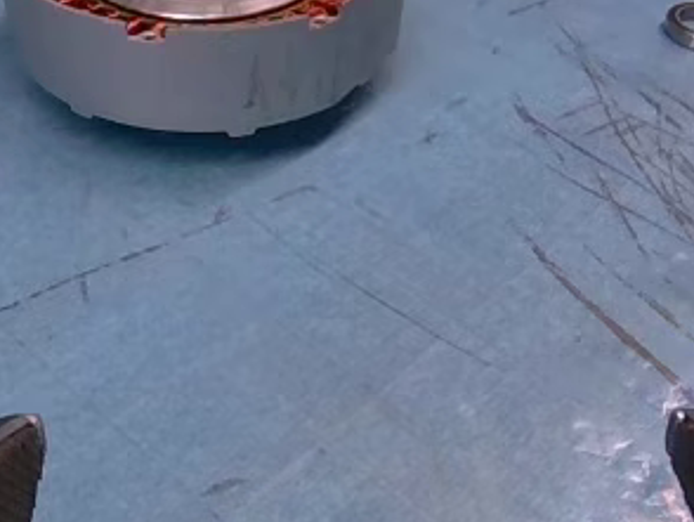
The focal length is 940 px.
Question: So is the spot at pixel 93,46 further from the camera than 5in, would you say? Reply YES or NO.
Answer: YES

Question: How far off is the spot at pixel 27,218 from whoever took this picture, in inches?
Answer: Depth: 7.4in.

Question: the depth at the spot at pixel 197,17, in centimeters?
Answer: Approximately 19.6cm.

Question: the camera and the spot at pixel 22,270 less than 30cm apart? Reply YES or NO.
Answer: YES

